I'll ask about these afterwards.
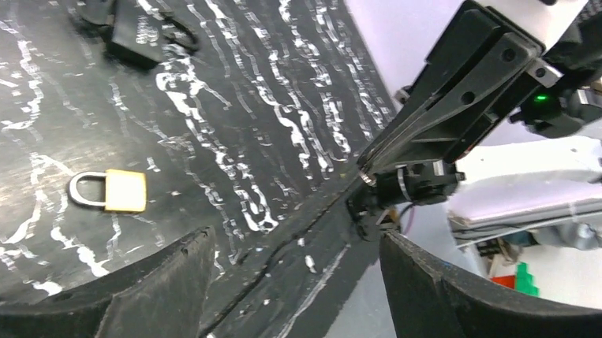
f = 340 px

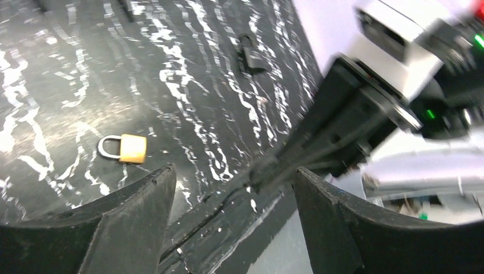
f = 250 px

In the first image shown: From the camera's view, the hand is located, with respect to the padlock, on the right.
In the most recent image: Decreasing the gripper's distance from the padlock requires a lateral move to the left.
